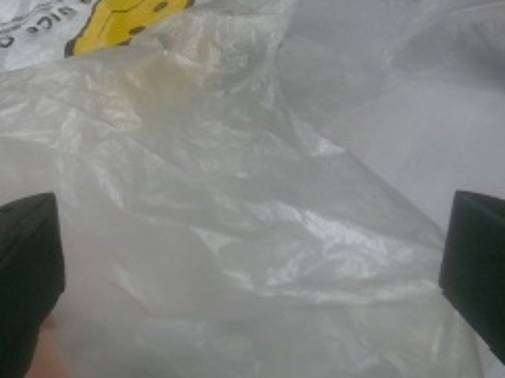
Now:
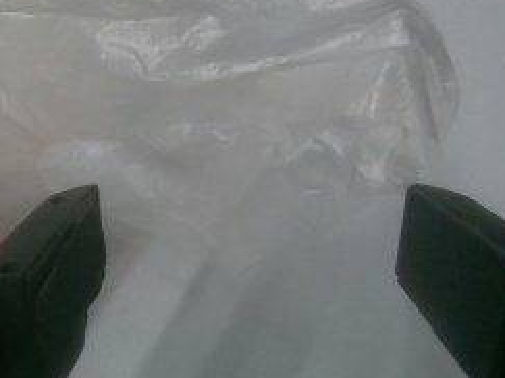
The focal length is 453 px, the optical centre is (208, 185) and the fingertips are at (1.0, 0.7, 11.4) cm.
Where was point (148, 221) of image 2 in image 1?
[204, 374]
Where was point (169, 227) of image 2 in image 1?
out of view
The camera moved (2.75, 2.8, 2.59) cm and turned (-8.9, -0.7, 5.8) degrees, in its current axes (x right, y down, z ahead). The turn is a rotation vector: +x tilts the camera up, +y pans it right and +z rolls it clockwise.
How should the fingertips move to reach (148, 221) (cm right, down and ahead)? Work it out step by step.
In image 1: (204, 374)
Lens distortion: small
With the camera's turn undone = (204, 374) rotated by (8.9, 0.7, -5.8) degrees = (224, 295)
Parallax in x = 224 - 148 = 76 px
Pixels from centre = 224 - 208 = 16 px
Depth = (focal length × move right - pixels from centre × move ahead) / parallax = (453 × 2.75 - 16 × 2.59) / 76 = (1245.75 - 41.44) / 76 = 1204.31 / 76 = 15.8 cm
Right of the camera = (x - centre x) × depth / focal length = (148 - 208) × 15.8 / 453 = -2.1 cm
Down from the camera = (y - centre y) × depth / focal length = (221 - 185) × 15.8 / 453 = 1.3 cm
From the fingertips = (right, down, depth) - fingertips = (-2.1, 1.3, 15.8) - (1.0, 0.7, 11.4) = (-3.1, 0.6, 4.4) cm
Between the fingers? no
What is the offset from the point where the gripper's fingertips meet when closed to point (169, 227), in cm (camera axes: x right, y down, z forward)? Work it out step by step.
In image 1: out of view, so can't triangulate
Depth ≈ 15.4 cm
Right of the camera = (x - centre x) × depth / focal length = (169 - 208) × 15.4 / 453 = -1.3 cm
Down from the camera = (y - centre y) × depth / focal length = (227 - 185) × 15.4 / 453 = 1.4 cm
From the fingertips = (right, down, depth) - fingertips = (-1.3, 1.4, 15.4) - (1.0, 0.7, 11.4) = (-2.3, 0.7, 4.0) cm
Between the fingers? no
